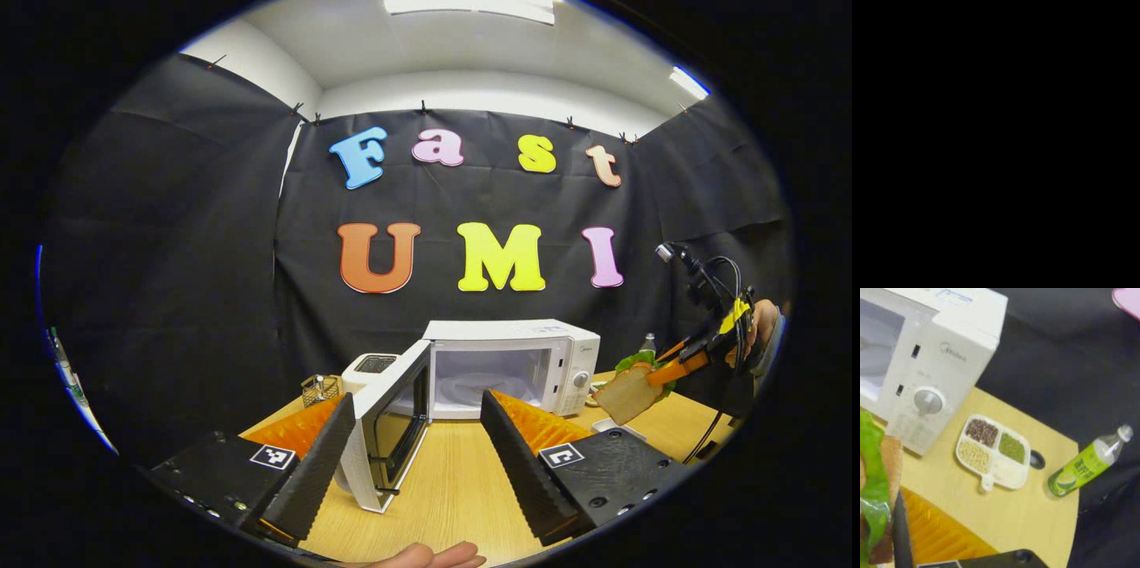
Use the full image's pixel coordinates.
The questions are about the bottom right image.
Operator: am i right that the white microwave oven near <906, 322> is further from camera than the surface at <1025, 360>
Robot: no
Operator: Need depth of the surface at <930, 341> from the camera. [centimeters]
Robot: approximately 29.2 centimeters
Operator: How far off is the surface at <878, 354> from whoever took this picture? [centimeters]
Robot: approximately 49.5 centimeters
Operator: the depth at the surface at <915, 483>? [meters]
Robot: approximately 0.394 meters
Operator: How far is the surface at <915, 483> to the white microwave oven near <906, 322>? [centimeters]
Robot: approximately 26.5 centimeters
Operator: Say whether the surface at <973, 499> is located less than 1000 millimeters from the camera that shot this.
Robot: yes
